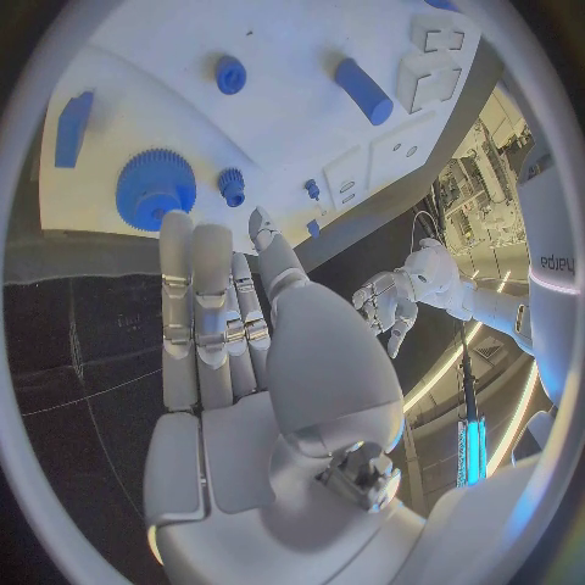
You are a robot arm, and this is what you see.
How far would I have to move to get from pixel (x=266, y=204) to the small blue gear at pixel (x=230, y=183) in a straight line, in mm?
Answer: 75 mm
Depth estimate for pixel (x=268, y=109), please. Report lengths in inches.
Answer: 3.1 in
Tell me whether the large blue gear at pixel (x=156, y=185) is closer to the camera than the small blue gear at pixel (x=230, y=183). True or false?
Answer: true
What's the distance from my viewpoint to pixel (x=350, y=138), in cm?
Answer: 13.5 cm
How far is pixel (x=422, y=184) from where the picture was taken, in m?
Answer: 0.350 m
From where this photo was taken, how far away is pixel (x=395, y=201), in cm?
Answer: 39.4 cm
